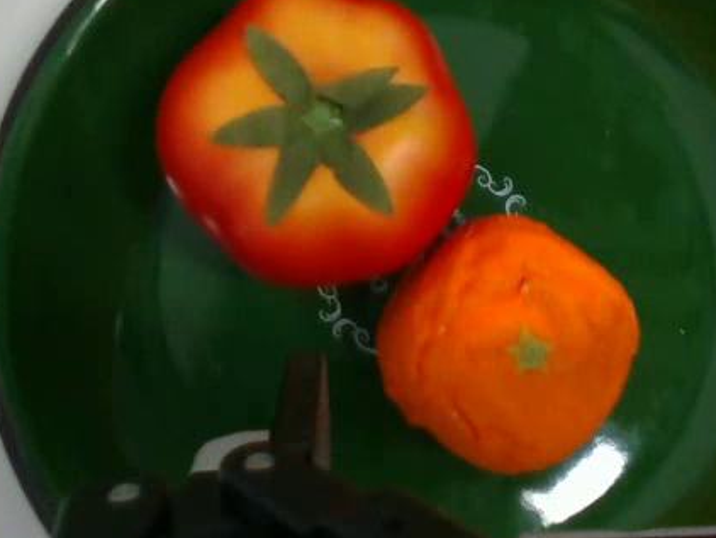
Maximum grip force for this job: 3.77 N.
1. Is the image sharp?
No, it is somewhat soft and blurry, especially at the gripper.
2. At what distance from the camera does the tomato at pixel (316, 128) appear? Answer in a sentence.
The estimated depth of the tomato at pixel (316, 128) from the camera is 0.23 m.
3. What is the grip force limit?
3.77 N
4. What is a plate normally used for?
Holding or serving food
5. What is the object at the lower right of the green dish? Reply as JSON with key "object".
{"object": "orange fruit, likely a toy mandarin"}
